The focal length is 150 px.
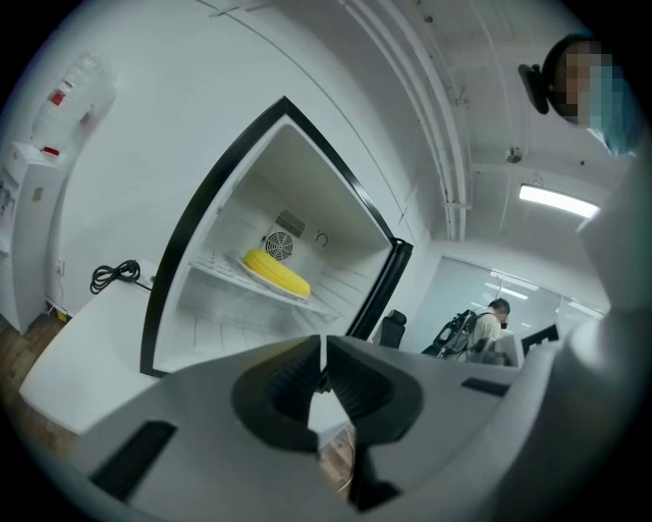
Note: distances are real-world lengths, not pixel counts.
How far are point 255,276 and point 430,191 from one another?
9.266 ft

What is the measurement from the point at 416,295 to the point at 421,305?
0.20 metres

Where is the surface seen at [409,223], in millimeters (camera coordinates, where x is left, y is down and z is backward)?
(-1136, -505, -1901)

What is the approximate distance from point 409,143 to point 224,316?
7.631 ft

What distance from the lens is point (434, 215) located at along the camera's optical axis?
246.0 centimetres

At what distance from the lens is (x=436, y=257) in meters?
2.50

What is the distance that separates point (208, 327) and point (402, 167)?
6.912 ft

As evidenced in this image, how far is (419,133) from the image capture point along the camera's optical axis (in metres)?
1.49

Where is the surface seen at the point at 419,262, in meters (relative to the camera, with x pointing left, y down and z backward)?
(-1.677, 0.027, -2.490)

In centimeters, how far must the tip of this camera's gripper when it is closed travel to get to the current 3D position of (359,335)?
30.6

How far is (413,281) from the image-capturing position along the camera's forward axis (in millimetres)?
2505

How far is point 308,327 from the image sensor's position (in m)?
0.45

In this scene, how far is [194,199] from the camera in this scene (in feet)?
0.44

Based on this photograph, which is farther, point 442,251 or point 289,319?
point 442,251

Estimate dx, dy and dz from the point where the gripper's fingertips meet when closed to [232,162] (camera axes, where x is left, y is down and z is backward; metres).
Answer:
(0.115, -0.168, -0.034)

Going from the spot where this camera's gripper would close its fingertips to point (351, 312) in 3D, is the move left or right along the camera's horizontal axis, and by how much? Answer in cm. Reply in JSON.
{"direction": "right", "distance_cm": 6.3}

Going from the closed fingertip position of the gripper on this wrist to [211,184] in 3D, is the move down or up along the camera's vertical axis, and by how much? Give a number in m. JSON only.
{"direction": "up", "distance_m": 0.140}

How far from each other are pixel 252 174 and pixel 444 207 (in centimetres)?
257.0

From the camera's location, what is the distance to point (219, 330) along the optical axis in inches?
12.06

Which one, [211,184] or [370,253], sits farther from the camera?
[370,253]

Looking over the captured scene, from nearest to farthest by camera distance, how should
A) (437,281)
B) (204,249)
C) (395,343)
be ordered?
(204,249) < (395,343) < (437,281)

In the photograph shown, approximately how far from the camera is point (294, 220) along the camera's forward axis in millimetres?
436

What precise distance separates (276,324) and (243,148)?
0.49m

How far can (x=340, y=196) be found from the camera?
0.956ft

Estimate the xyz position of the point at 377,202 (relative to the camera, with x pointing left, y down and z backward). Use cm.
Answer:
(-51.0, -57.3, -140.2)

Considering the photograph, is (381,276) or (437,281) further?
(437,281)

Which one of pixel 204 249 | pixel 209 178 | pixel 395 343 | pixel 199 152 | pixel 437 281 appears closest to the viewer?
pixel 209 178
